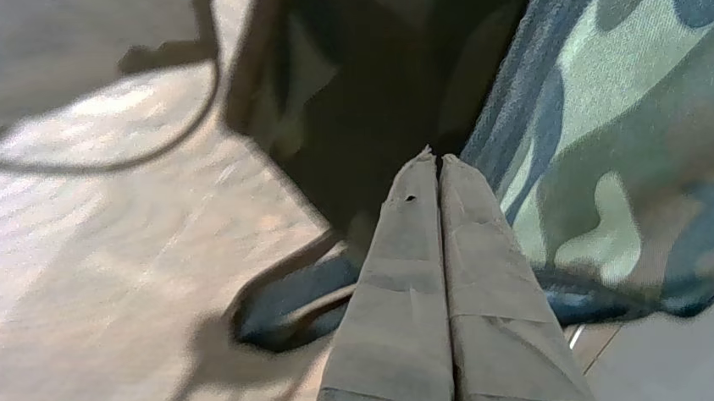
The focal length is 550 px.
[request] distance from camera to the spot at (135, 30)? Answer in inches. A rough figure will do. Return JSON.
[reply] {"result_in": 11}
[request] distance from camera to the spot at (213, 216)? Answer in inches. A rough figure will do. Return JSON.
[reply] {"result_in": 14}
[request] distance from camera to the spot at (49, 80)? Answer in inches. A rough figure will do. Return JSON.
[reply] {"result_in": 11}
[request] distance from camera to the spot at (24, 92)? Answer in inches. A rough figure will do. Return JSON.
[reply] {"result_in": 11}
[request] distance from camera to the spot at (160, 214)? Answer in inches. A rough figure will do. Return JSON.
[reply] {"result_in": 14}
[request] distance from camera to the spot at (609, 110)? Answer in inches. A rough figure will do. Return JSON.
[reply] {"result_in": 10}
